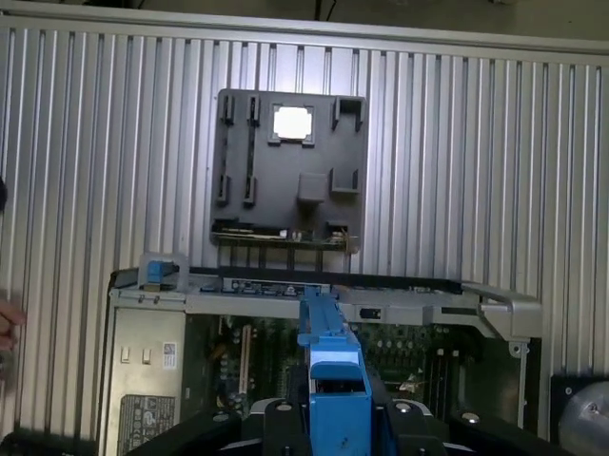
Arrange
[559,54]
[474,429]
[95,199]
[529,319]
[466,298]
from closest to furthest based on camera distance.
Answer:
1. [474,429]
2. [529,319]
3. [466,298]
4. [95,199]
5. [559,54]

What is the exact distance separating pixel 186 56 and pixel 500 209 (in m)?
0.495

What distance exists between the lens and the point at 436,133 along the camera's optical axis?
0.533 m

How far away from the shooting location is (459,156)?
53.2cm

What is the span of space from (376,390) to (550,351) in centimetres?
55.0

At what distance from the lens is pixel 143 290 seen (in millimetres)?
352

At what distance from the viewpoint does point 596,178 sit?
540 millimetres

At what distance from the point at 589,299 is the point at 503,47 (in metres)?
0.387

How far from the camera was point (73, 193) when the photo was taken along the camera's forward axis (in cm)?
51.2

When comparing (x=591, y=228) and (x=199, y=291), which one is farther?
(x=591, y=228)

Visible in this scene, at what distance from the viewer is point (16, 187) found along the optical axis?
0.512 meters

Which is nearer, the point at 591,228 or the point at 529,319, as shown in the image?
the point at 529,319

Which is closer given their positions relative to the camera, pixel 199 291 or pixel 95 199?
pixel 199 291

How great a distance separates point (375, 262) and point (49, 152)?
0.479 metres

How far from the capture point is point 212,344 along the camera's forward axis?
1.475ft

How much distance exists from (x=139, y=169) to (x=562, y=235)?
608 mm

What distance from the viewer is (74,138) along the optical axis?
1.683 feet

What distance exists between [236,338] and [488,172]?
42.1 cm

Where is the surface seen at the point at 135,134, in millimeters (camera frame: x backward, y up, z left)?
(-516, 136, 233)

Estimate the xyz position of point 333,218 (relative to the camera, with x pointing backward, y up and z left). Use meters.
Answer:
(-0.514, 0.020, -0.041)

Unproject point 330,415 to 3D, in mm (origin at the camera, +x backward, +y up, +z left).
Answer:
(-104, -51, -8)

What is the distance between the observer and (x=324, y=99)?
51.9cm

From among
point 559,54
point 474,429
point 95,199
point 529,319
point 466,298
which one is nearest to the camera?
point 474,429
